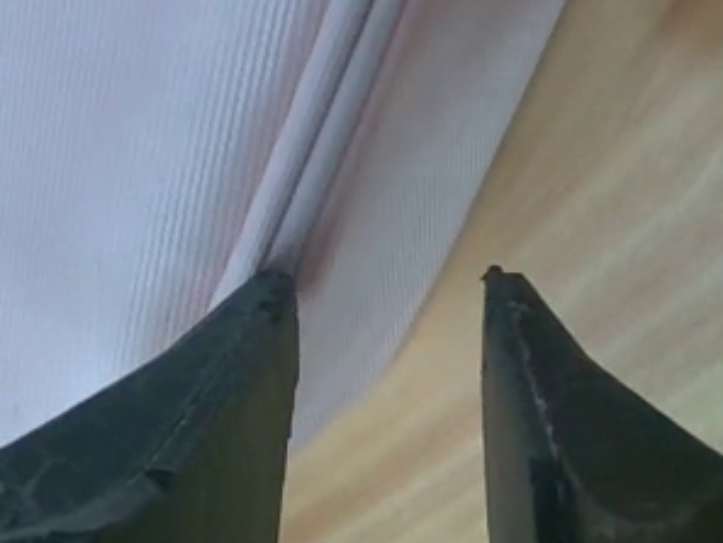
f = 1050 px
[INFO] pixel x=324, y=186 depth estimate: 15.1 cm
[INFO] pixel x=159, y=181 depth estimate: 15.6 cm
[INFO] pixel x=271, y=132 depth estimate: 14.5 cm
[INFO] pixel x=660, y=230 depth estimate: 21.3 cm
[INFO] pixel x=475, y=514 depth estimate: 27.1 cm
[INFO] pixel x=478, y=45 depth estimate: 18.2 cm
